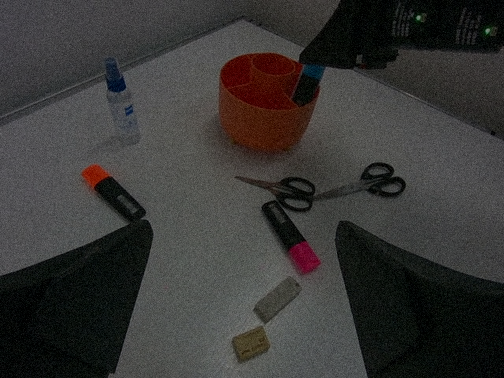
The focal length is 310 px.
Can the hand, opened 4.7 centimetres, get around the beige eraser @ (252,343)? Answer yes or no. Yes
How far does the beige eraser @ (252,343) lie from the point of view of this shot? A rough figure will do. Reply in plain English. The beige eraser @ (252,343) has a depth from the camera of 30 centimetres.
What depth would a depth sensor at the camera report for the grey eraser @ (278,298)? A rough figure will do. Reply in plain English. Along the camera's viewing axis, the grey eraser @ (278,298) is 33 centimetres out.
